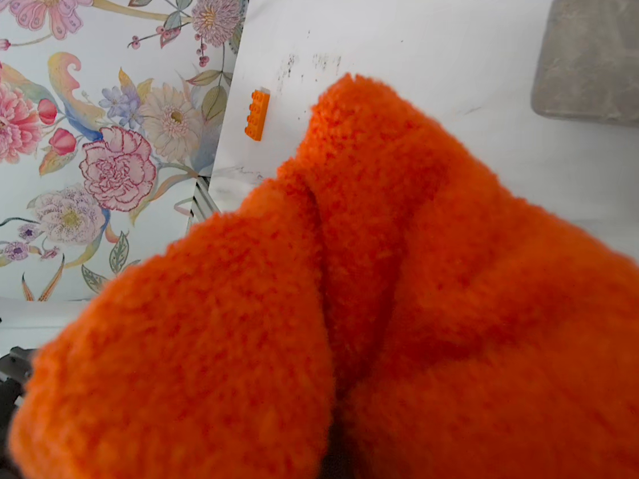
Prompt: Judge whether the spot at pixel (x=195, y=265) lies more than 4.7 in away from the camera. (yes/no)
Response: No

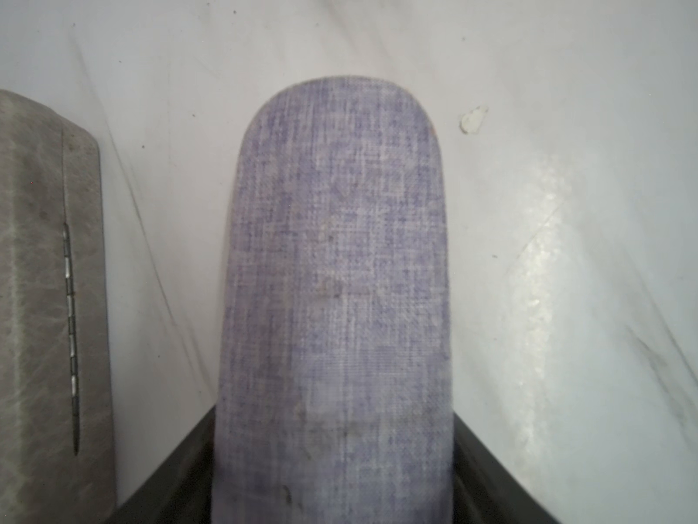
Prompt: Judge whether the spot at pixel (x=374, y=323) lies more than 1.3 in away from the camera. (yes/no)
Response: Yes

